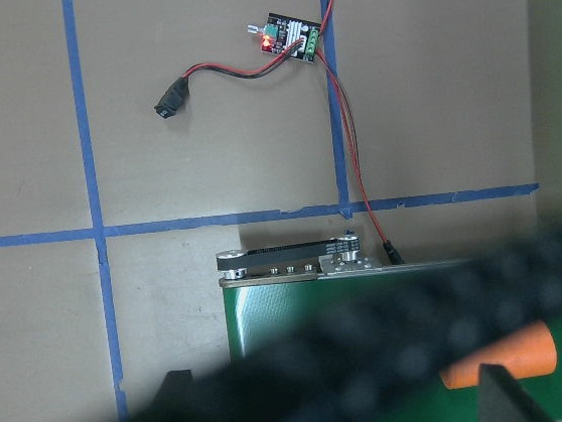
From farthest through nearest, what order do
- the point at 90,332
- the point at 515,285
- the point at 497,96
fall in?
the point at 90,332, the point at 497,96, the point at 515,285

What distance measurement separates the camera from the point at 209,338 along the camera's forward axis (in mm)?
461

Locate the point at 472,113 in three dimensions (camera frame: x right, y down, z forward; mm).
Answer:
(180, -92, 434)

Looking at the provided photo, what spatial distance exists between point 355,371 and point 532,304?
127 millimetres

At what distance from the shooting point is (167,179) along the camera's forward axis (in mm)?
450

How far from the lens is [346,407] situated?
6.01 inches

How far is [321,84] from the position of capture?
0.437 metres

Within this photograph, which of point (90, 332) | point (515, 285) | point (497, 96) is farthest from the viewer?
point (90, 332)

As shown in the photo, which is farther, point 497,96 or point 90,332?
point 90,332

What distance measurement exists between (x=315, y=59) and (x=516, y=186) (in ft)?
0.737

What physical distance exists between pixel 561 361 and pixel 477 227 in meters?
0.133

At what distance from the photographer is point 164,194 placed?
1.482 feet

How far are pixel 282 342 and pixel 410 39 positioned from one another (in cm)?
35.8

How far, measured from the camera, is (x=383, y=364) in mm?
165

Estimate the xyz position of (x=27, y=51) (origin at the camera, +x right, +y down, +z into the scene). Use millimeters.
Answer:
(-239, -150, 446)

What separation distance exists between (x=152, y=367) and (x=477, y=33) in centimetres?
44.6

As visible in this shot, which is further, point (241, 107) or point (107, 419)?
point (107, 419)

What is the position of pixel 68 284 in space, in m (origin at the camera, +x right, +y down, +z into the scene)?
(-0.207, 0.072, 0.462)

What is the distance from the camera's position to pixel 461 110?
1.424ft

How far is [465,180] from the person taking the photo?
43.9 centimetres

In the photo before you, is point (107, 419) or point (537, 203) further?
point (107, 419)

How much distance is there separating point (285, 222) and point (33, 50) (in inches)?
11.30

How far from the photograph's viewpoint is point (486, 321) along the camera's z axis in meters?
0.207
